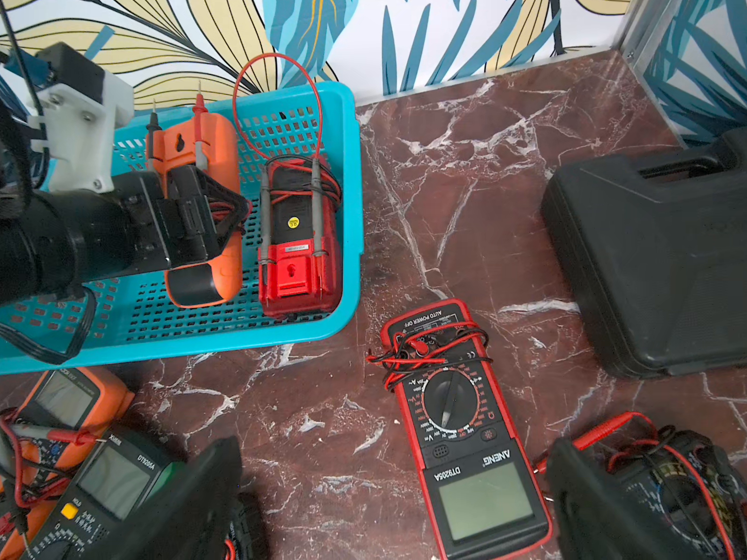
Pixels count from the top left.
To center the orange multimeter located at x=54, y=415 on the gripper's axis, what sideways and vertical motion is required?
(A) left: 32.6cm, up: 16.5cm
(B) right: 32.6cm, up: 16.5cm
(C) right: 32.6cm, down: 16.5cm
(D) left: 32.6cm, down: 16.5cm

D

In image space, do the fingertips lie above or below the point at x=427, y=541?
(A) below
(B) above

B

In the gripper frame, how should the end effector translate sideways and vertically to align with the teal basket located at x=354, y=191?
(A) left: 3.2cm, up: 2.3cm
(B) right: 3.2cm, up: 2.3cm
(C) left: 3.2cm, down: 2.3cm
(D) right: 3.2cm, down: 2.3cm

A

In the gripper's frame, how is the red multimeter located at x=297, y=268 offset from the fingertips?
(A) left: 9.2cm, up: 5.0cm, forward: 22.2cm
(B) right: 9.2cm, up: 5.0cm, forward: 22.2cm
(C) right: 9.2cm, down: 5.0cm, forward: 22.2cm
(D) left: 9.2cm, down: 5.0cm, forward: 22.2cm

D

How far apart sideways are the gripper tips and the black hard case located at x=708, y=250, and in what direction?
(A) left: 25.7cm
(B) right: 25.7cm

B

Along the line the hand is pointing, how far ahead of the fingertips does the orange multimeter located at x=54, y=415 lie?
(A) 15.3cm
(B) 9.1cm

A

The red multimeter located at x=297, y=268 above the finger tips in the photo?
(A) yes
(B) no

A

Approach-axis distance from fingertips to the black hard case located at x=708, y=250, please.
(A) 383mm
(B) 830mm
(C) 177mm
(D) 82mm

C

